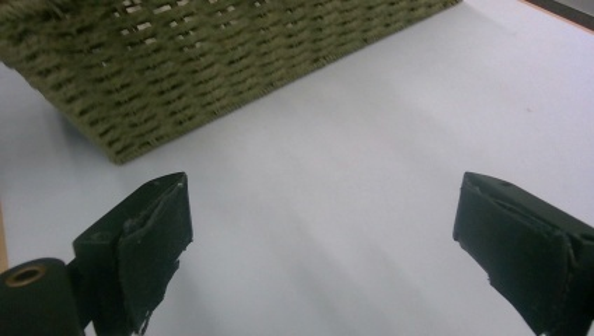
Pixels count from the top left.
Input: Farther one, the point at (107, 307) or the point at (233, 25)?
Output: point at (233, 25)
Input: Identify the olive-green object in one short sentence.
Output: It is a woven basket.
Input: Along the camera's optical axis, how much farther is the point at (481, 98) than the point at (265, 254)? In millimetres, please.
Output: 59
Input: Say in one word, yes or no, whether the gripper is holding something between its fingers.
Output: No
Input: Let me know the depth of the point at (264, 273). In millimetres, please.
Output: 182
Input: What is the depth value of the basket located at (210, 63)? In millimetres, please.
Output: 209
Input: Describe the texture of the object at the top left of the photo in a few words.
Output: woven, with small gaps
